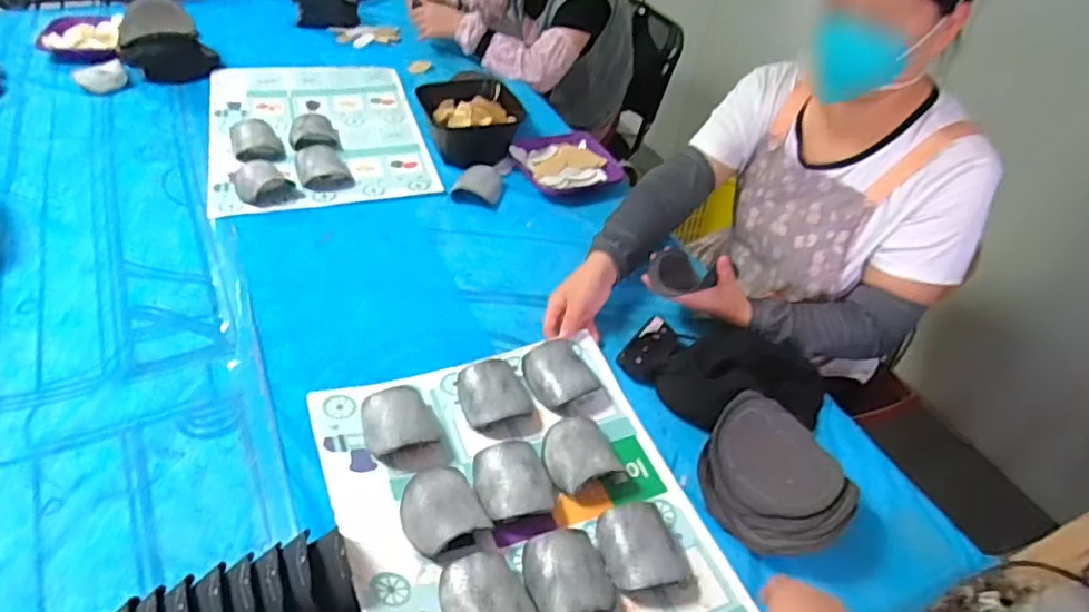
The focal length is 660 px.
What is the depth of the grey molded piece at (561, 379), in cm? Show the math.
Opposite edges: (539, 344), (574, 400)
Actual size ~ 8.8 cm
Size in pixels = sqrt((574 - 539)**2 + (400 - 344)**2) = 66 px
Distance from the camera = focal length * actual size / size in pixels = 660 * 8.8 / 66 = 88.0 cm
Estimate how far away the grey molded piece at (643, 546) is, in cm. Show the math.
Opposite edges: (621, 504), (657, 587)
Actual size ~ 9.7 cm
Size in pixels = sqrt((657 - 621)**2 + (587 - 504)**2) = 90 px
Distance from the camera = focal length * actual size / size in pixels = 660 * 9.7 / 90 = 71.1 cm
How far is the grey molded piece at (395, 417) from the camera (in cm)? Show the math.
Opposite edges: (363, 439), (436, 417)
Actual size ~ 9.1 cm
Size in pixels = sqrt((436 - 363)**2 + (439 - 417)**2) = 76 px
Distance from the camera = focal length * actual size / size in pixels = 660 * 9.1 / 76 = 79.0 cm
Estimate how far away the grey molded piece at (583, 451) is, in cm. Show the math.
Opposite edges: (563, 418), (591, 482)
Actual size ~ 8.2 cm
Size in pixels = sqrt((591 - 563)**2 + (482 - 418)**2) = 70 px
Distance from the camera = focal length * actual size / size in pixels = 660 * 8.2 / 70 = 77.3 cm
